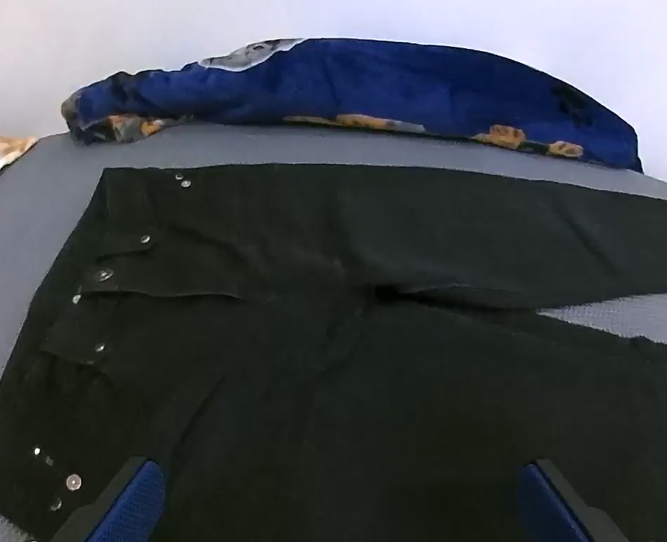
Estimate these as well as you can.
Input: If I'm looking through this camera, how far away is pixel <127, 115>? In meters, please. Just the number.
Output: 0.552
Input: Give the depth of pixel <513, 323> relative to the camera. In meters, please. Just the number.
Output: 0.363
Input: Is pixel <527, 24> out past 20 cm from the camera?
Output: Yes.
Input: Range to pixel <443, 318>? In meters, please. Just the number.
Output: 0.356
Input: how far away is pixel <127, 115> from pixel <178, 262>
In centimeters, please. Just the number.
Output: 30.9
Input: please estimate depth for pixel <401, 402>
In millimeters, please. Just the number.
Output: 315
